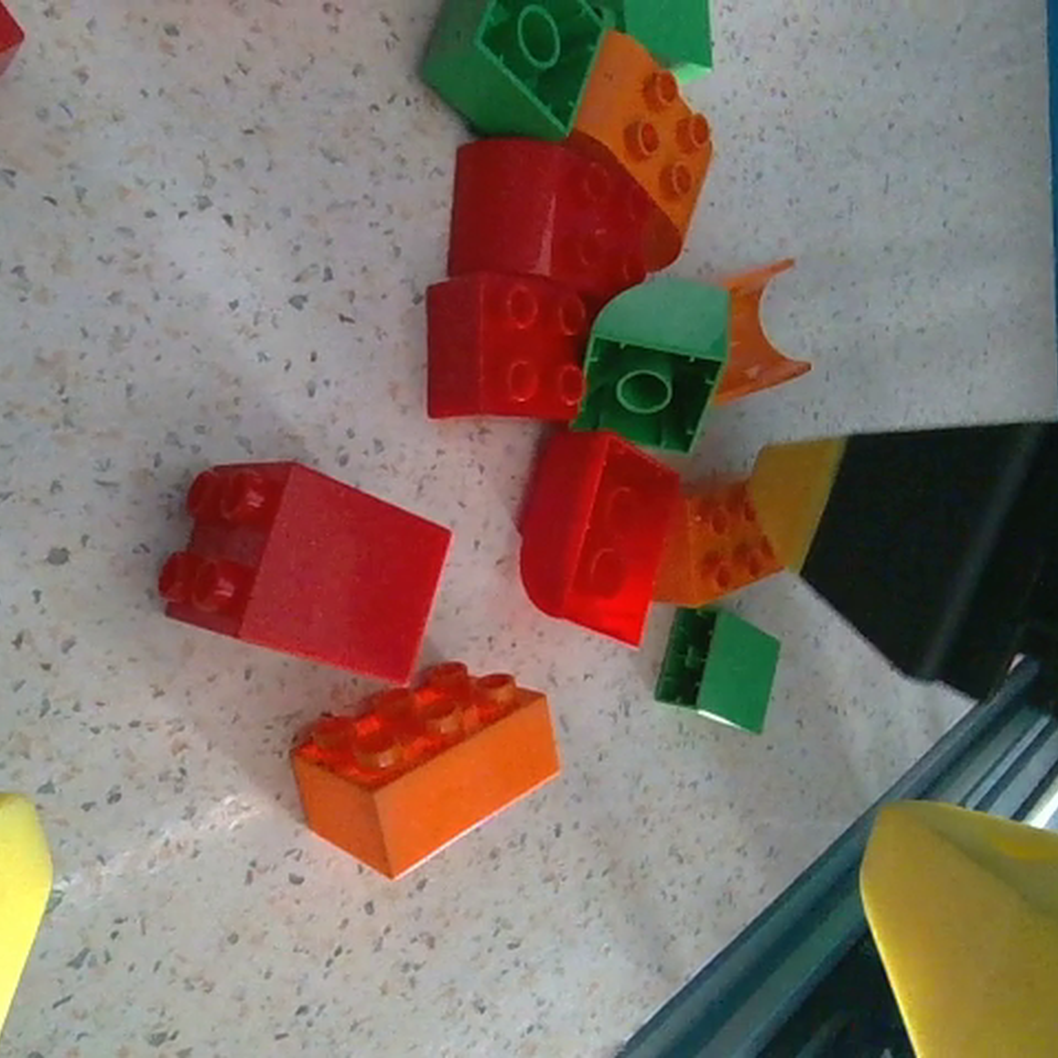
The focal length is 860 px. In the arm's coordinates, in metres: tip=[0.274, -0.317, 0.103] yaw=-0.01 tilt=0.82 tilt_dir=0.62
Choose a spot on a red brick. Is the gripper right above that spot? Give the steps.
Red brick: pixel (305, 567)
Spot straight below the gripper: (141, 698)
Offset right in the image ≈ 0.017 m
Offset up in the image ≈ 0.026 m
Image right, in the arm's axes = (cos(yaw), sin(yaw)) = (cos(-0.01), sin(-0.01)) = (1.000, -0.010)
Image up, in the arm's axes = (-sin(yaw), cos(yaw)) = (0.010, 1.000)
Move = offset right * image right + offset up * image up = 0.017 * (1.000, -0.010) + 0.026 * (0.010, 1.000) = (0.017, 0.026) m
Goal = tip + move = (0.274, -0.317) + (0.017, 0.026) = (0.291, -0.291) m
Length of the move = sqrt(0.017^2 + 0.026^2) = 0.031 m
Lined up (within 0.02 m)? 0.031 >= 0.02, so no
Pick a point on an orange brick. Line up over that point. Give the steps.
Orange brick: pixel (424, 765)
Spot straight below the gripper: (141, 698)
Offset right in the image ≈ 0.043 m
Offset up in the image ≈ -0.014 m
Image right, in the arm's axes = (cos(yaw), sin(yaw)) = (cos(-0.01), sin(-0.01)) = (1.000, -0.010)
Image up, in the arm's axes = (-sin(yaw), cos(yaw)) = (0.010, 1.000)
Move = offset right * image right + offset up * image up = 0.043 * (1.000, -0.010) + (-0.014) * (0.010, 1.000) = (0.043, -0.014) m
Goal = tip + move = (0.274, -0.317) + (0.043, -0.014) = (0.317, -0.331) m
Length of the move = sqrt(0.043^2 + (-0.014)^2) = 0.045 m
Lined up to begin with (within 0.02 m)? 0.045 >= 0.02, so no
